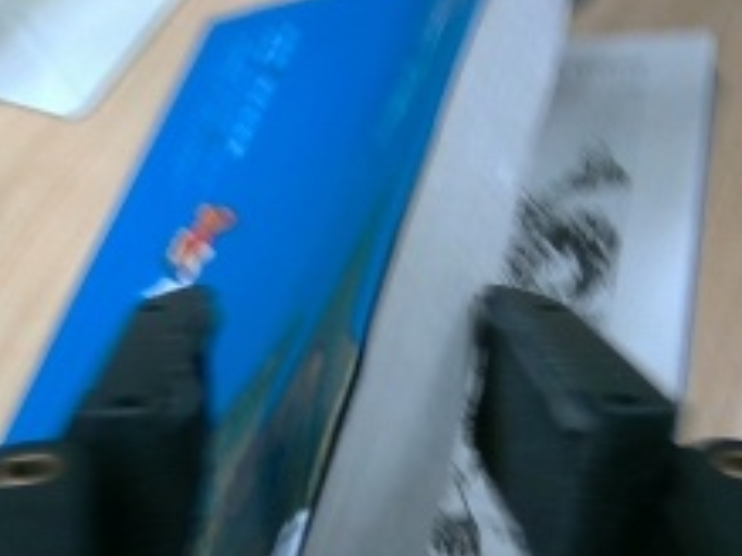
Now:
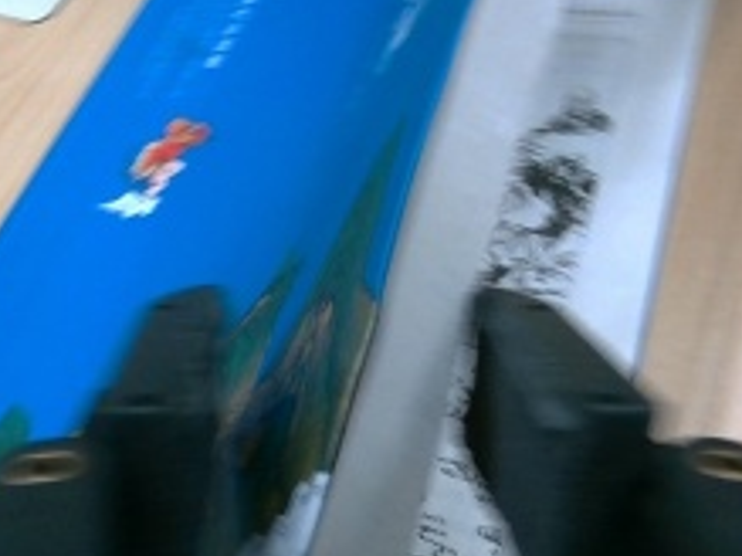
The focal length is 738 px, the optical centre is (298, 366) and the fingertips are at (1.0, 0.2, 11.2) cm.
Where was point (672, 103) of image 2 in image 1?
[689, 155]
